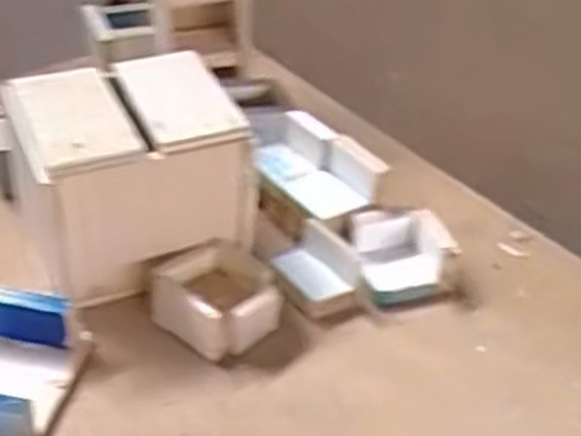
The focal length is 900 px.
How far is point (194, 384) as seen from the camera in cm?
63.7

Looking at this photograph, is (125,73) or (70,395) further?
(125,73)

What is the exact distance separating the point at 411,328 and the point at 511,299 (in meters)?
0.091

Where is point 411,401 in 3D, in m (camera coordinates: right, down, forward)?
(0.085, 0.130, 0.639)

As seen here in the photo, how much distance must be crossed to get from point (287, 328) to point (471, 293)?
0.152 meters

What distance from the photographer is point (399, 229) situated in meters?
0.742

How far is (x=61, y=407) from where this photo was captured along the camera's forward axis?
60.4 centimetres

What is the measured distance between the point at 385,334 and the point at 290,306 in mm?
75

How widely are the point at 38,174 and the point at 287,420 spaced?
9.35 inches

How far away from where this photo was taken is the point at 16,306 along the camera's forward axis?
0.620 metres

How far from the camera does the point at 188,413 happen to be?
0.612 meters

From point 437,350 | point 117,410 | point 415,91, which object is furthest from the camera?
point 415,91

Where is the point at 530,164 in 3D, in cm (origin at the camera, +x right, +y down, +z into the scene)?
(26.9, -6.0, 103.3)

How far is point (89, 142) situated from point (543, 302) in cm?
37.8

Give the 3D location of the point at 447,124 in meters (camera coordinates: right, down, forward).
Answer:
(0.186, -0.110, 1.090)

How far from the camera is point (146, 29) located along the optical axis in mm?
941

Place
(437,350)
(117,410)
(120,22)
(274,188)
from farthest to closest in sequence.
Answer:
1. (120,22)
2. (274,188)
3. (437,350)
4. (117,410)

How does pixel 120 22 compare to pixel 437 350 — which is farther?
pixel 120 22

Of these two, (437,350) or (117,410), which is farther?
(437,350)

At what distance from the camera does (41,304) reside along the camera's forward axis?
618mm

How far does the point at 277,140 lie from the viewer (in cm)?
80.0

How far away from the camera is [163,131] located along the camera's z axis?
64.3 centimetres

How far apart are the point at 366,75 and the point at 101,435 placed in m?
0.675
